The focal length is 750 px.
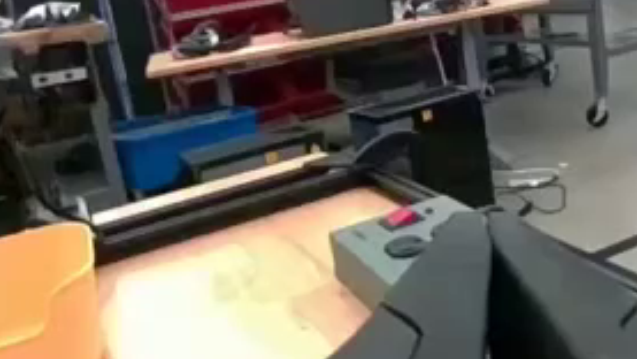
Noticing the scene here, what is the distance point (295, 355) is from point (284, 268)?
0.483 ft

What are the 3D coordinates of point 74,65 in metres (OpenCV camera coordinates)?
(-0.196, -0.095, 0.634)

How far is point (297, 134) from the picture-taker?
255.8 cm

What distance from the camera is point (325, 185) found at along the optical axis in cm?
81.7

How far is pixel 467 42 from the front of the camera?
3.35m

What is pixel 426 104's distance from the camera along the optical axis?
8.450 feet

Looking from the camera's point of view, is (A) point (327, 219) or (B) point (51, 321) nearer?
(B) point (51, 321)

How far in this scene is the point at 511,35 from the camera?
168.50 inches

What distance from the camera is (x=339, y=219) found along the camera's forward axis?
0.75 metres

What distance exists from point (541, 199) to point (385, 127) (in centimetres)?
75.5

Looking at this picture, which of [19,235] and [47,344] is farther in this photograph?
[19,235]

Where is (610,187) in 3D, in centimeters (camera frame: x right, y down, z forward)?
(116.1, 3.5, 285.6)

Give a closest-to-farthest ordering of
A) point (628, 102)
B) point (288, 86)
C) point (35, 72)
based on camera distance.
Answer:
point (35, 72) → point (288, 86) → point (628, 102)

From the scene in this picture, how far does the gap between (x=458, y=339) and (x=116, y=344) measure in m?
0.55

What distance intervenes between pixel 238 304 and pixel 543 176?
103.88 inches

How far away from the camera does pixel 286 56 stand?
2.99 m

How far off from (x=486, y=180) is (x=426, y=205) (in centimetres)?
216.4

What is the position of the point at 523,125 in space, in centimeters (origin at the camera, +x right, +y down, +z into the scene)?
(109.1, -28.6, 385.6)

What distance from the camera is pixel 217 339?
56.1 cm

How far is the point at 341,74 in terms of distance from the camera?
355.1 centimetres

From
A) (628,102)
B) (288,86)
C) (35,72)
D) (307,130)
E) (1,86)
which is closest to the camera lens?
(1,86)

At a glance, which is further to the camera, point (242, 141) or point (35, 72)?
point (242, 141)

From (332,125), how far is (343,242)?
234.6 centimetres
